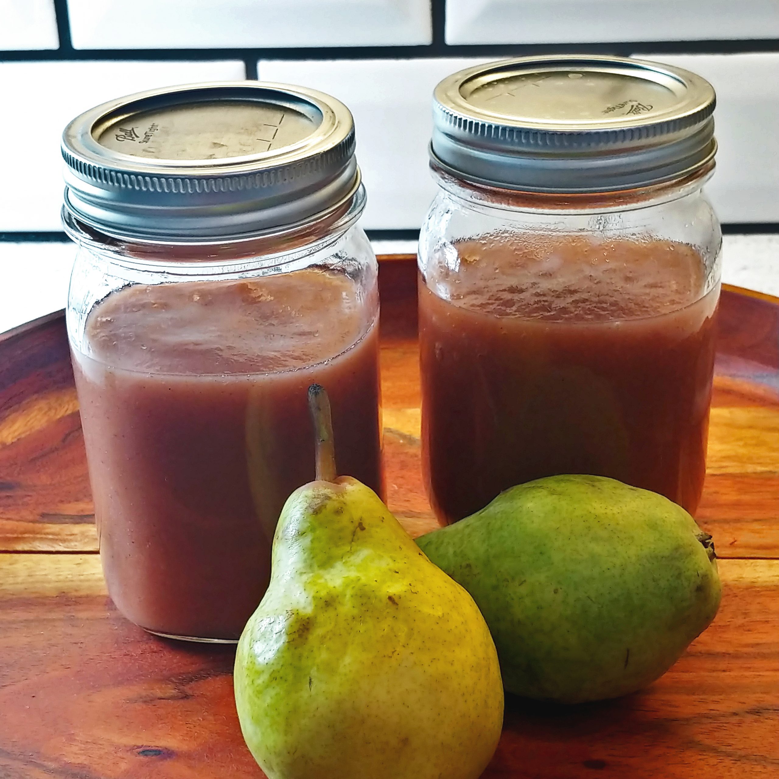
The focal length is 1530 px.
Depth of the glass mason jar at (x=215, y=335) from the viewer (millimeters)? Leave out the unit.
385
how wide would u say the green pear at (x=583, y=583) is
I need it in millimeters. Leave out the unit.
73
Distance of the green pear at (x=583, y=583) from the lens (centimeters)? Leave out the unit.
37
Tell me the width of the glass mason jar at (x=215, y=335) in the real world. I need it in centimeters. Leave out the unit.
8
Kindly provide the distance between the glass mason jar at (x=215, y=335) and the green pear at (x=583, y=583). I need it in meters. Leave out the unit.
0.11
